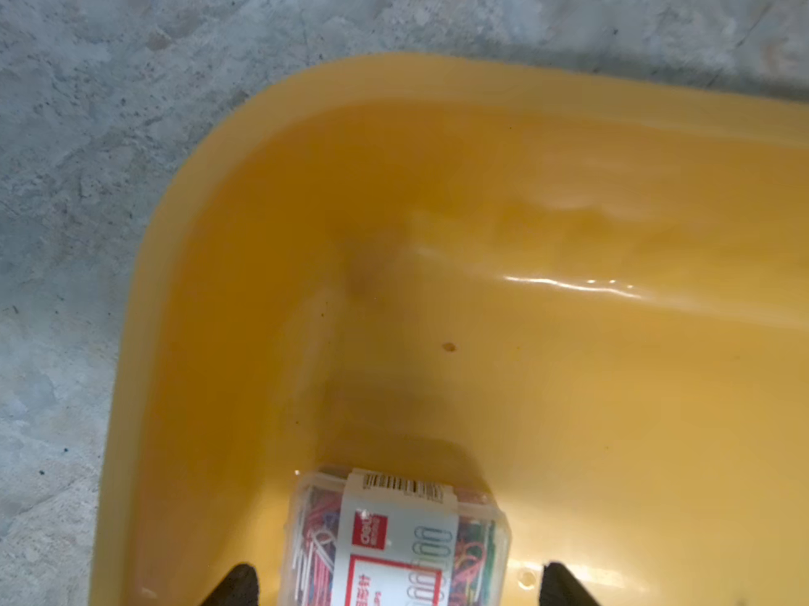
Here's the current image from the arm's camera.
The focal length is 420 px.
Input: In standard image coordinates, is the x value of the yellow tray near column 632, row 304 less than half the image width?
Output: no
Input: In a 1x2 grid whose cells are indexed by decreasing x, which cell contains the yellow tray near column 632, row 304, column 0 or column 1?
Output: column 0
